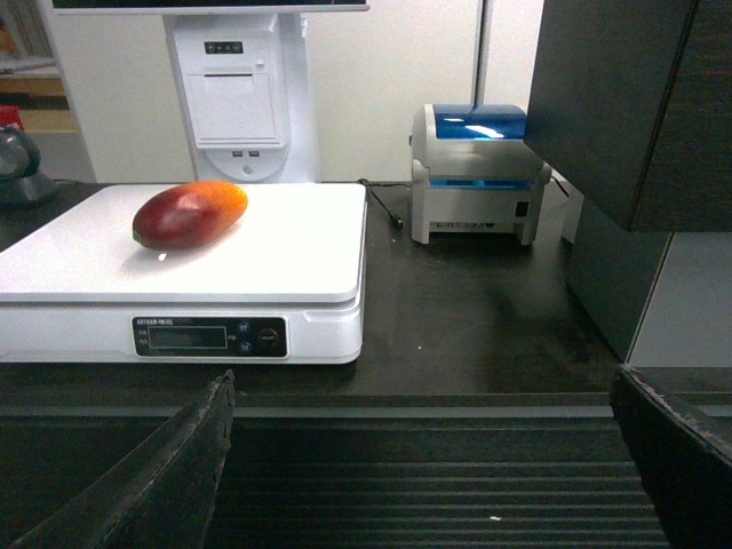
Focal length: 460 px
the mango end-to-end length: 4.4 inches
the mango_width: 2.4 inches
the dark cabinet depth (from camera): 11.9 inches
estimated depth of the mango: 16.5 inches
